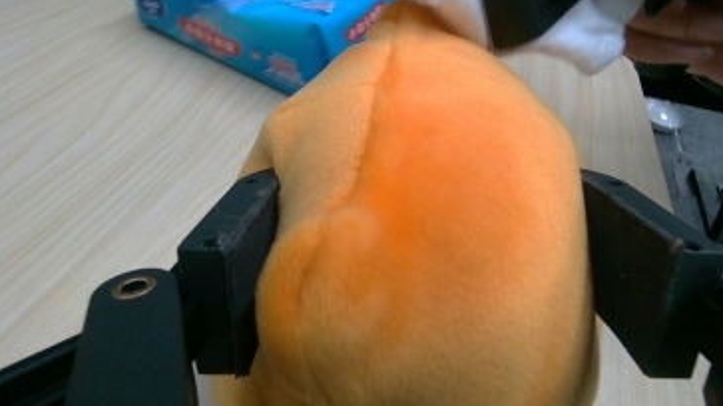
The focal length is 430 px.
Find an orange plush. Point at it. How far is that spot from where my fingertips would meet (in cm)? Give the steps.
Where the fingertips would meet: at (425, 196), depth ≈ 11.4 cm
Orange plush: at (425, 227), depth ≈ 7.3 cm
Ahead = object depth − fingertip depth = 7.3 − 11.4 = -4.1 cm
Right of the fingertips ≈ -0.3 cm
Down from the fingertips ≈ 0.3 cm
Distance = √(ahead² + right² + down²) = √((-4.1)² + (-0.3)² + 0.3²) = 4.1 cm
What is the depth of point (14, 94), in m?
0.278
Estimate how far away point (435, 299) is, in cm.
6.8
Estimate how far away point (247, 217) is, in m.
0.075
